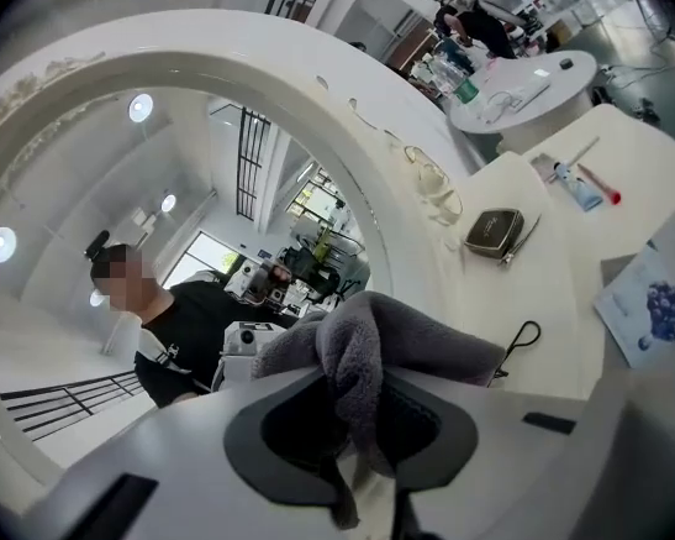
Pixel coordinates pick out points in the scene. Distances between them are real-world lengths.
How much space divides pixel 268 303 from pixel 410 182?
1.406 ft

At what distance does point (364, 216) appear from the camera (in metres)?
0.20

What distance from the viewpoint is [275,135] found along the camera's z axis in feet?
10.52

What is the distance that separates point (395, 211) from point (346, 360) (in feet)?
0.47

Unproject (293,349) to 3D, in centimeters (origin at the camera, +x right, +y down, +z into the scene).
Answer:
(-2.7, 4.7, 10.5)

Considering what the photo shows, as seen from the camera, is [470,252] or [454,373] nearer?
[454,373]

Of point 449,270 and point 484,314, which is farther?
point 449,270

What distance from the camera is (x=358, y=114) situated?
0.21m

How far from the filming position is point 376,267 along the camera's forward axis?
19.2 cm

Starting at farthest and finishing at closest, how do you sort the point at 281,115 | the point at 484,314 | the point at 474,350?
the point at 281,115 > the point at 484,314 > the point at 474,350

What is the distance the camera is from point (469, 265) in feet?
0.73

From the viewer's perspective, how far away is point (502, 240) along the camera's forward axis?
170 mm

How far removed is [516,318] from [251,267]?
515mm

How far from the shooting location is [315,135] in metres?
0.20

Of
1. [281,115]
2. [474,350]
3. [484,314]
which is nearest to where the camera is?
[474,350]

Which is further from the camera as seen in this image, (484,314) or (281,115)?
(281,115)

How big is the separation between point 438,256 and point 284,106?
0.837 ft

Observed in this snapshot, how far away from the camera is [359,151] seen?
0.18 meters

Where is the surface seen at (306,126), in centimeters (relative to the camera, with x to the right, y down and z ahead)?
(-3.9, -17.5, 19.7)

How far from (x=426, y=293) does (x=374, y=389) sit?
0.11 meters

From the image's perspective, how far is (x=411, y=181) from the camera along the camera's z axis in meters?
0.22

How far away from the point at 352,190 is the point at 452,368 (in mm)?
195

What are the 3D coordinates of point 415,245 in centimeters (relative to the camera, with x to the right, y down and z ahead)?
(7.1, -2.3, 16.1)
